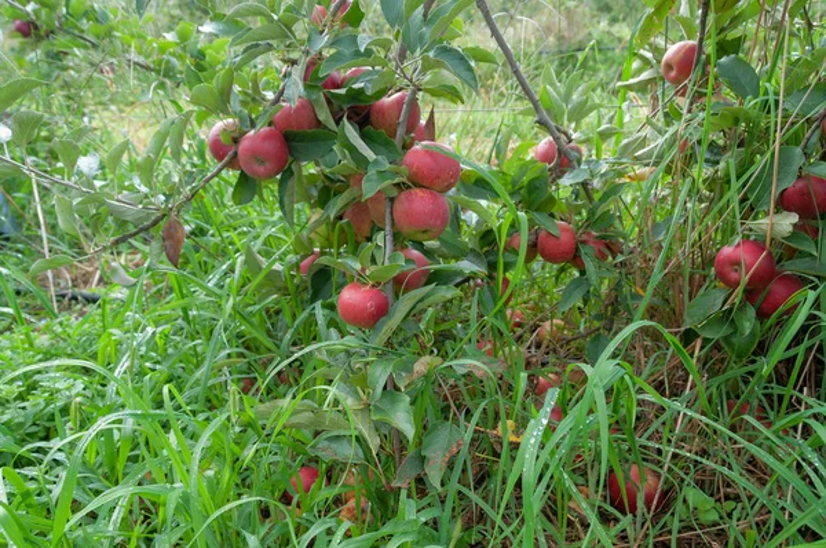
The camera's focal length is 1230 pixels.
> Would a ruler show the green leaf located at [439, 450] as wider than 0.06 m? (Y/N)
N
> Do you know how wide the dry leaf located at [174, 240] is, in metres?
It measures about 0.03 m.
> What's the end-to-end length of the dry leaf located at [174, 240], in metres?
My estimate is 0.07 m.
